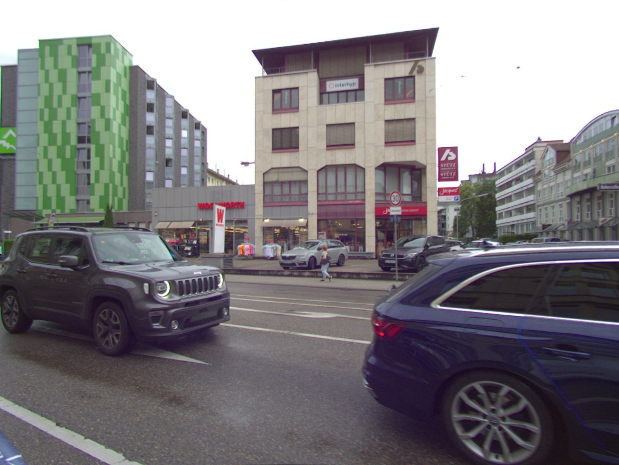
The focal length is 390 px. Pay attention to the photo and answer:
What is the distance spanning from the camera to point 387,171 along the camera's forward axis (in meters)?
30.0

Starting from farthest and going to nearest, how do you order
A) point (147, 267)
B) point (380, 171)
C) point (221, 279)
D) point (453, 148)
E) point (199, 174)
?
point (199, 174) > point (380, 171) > point (453, 148) > point (221, 279) > point (147, 267)

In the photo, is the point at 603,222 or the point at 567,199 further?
the point at 567,199

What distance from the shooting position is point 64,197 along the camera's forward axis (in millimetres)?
38849

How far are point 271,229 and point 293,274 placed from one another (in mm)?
11640

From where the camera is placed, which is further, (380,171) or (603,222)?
(603,222)

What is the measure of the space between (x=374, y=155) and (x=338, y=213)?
483 cm

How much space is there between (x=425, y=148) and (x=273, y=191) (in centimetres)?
1160

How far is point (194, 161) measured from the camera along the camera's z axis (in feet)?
198

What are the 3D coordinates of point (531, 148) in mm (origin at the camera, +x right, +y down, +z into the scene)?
(40820, -15034, 73463)

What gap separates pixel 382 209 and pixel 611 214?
3196cm

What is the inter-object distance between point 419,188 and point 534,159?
1626 inches

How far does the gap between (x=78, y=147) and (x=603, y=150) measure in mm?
57193

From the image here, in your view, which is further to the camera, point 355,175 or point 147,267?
point 355,175

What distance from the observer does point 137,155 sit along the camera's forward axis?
42.9m

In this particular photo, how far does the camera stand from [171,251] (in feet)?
21.0

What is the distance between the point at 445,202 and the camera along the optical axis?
27678 mm

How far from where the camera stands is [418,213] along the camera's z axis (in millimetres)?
27612

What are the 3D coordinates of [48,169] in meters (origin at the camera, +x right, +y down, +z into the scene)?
(-27.48, -6.38, 39.11)

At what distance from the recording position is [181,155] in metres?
58.0

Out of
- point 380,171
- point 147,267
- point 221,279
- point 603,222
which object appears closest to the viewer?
point 147,267

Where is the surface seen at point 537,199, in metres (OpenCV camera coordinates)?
(36.23, -5.10, 63.59)

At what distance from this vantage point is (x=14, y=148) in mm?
41346
